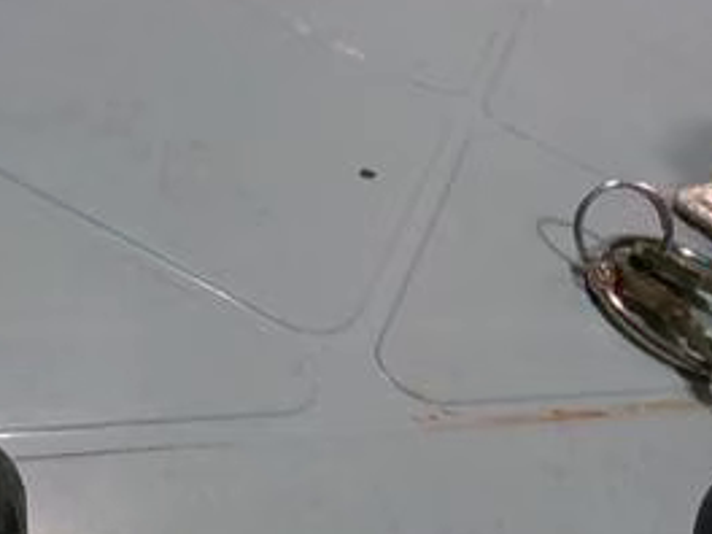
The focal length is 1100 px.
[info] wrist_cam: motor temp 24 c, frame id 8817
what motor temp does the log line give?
24 c

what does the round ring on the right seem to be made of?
shiny metal

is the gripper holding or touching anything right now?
no, nothing that i can see

The spot at column 683, row 276 — depth? I need it in mm. A rough figure will do. Tell me briefly.
214 millimetres, roughly.

Need depth of the spot at column 149, row 101 from the camera. I need it in mm. A rough figure will do. Use a full sentence.
The camera is 213 millimetres from the spot at column 149, row 101.

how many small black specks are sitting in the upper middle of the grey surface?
there's just one small black speck there.

